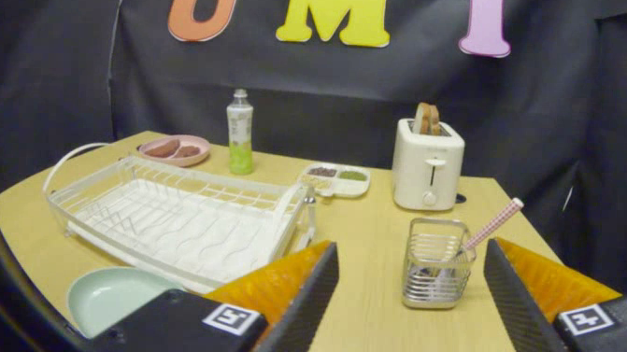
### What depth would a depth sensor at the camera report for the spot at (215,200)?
roughly 544 mm

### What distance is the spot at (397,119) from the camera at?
roughly 833 mm

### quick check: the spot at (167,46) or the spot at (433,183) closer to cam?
the spot at (433,183)

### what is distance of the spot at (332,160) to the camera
roughly 915 mm

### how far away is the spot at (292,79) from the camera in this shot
roughly 852 mm

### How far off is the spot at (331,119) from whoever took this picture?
roughly 872 mm

